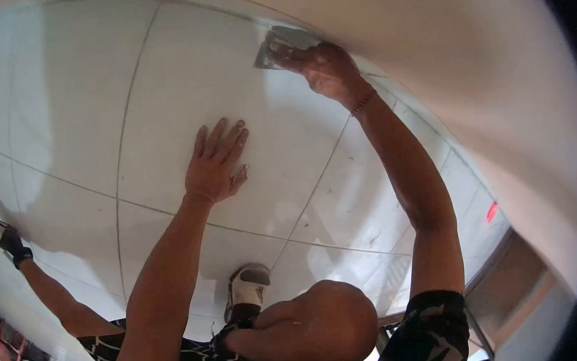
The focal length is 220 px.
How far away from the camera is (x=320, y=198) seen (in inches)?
19.02

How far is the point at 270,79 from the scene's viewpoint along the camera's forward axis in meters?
0.349

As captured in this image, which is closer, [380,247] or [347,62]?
[347,62]

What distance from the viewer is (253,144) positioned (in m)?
0.394

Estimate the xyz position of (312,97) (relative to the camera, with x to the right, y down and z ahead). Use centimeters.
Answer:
(4.7, -15.3, 38.4)

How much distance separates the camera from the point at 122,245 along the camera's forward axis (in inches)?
15.91

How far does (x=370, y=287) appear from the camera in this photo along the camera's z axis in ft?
2.477

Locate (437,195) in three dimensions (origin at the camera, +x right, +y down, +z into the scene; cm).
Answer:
(21.0, 1.9, 25.5)

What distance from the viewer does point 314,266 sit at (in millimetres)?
601

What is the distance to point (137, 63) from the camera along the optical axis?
0.265 meters

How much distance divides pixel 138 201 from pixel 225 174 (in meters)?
0.206

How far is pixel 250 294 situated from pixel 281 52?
0.551 meters

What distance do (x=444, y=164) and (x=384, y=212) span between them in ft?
0.856

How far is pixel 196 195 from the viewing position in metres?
0.363

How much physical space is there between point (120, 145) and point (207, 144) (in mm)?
173

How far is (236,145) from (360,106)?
210 millimetres

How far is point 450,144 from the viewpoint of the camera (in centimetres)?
52.3

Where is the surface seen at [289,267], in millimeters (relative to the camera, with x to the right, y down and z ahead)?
(6, 231, 557)

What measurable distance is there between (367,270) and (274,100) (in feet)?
2.061
